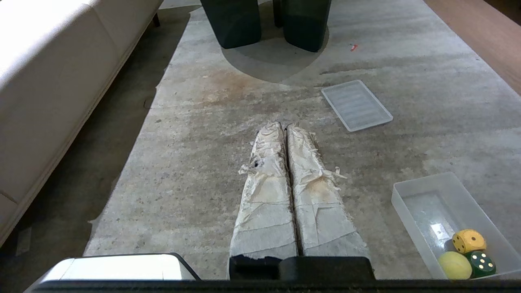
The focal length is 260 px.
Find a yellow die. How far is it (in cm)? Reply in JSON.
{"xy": [469, 241], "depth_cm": 64.0}
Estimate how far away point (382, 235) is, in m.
0.726
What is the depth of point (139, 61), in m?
1.536
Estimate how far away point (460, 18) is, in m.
1.433
